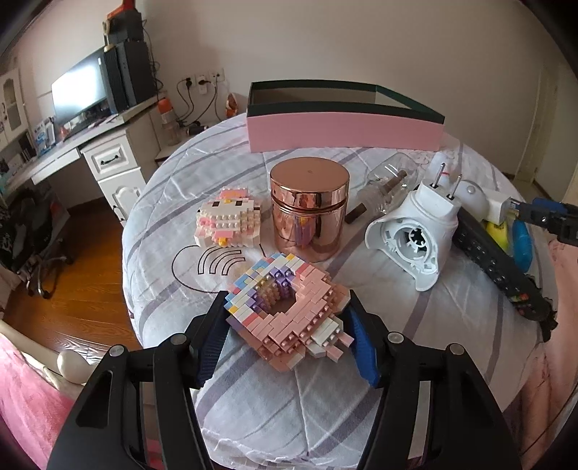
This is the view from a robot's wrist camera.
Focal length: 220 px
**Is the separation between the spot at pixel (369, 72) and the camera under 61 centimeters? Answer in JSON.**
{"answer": false}

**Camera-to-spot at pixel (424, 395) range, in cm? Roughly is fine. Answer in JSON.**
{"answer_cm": 7}

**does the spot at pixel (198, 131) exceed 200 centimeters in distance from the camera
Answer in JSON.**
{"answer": false}

